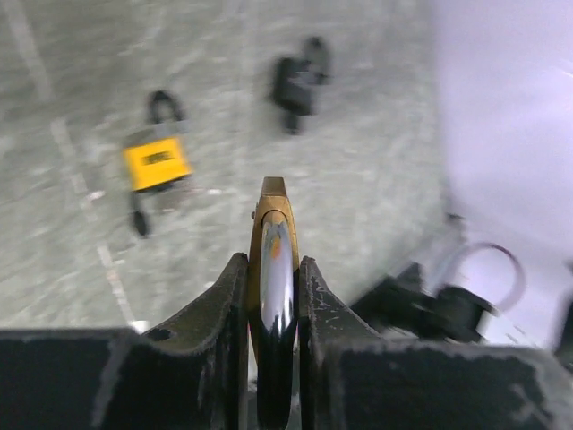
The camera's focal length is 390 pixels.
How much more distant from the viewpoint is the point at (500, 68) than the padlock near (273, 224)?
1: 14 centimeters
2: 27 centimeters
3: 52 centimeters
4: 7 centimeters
3: 52 centimeters
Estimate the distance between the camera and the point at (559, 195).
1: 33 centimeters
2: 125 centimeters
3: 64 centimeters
3: 64 centimeters
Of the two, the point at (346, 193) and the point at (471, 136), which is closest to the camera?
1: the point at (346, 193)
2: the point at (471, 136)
1: the point at (346, 193)
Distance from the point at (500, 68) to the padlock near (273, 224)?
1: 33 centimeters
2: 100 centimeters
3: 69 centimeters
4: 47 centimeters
3: 69 centimeters
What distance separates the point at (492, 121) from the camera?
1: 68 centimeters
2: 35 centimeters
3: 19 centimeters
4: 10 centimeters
1: 68 centimeters
